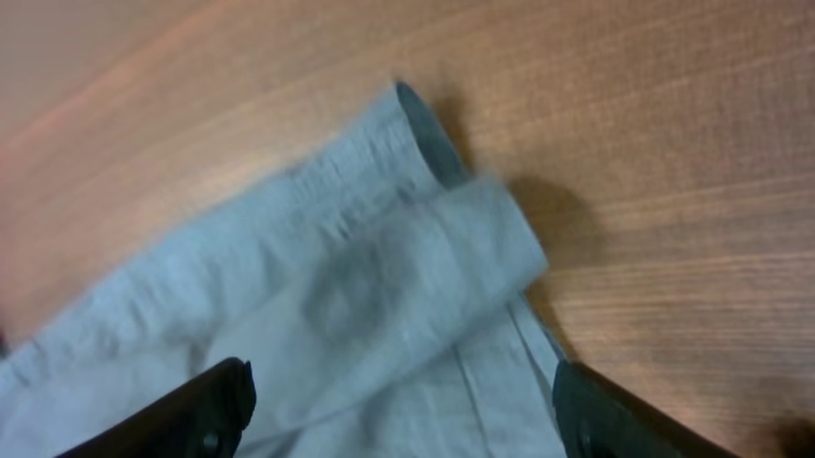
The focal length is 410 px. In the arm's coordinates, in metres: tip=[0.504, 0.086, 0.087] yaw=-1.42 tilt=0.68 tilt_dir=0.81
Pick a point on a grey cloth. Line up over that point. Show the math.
Grey cloth: at (296, 262)
Where the gripper would land: (502, 325)
Error right in the picture ≈ -0.113 m
Error up in the picture ≈ 0.027 m
Picture right, in the arm's axes = (cos(yaw), sin(yaw)) = (cos(-1.42), sin(-1.42)) = (0.150, -0.989)
Picture up, in the arm's axes = (-sin(yaw), cos(yaw)) = (0.989, 0.150)
Move = error right × picture right + error up × picture up = -0.113 × (0.150, -0.989) + 0.027 × (0.989, 0.150) = (0.010, 0.116) m
Target = tip + move = (0.504, 0.086) + (0.010, 0.116) = (0.514, 0.202) m
Length of the move = √(0.010² + 0.116²) = 0.116 m
Lined up before moving (within 0.02 m)? 0.116 ≥ 0.02, so no
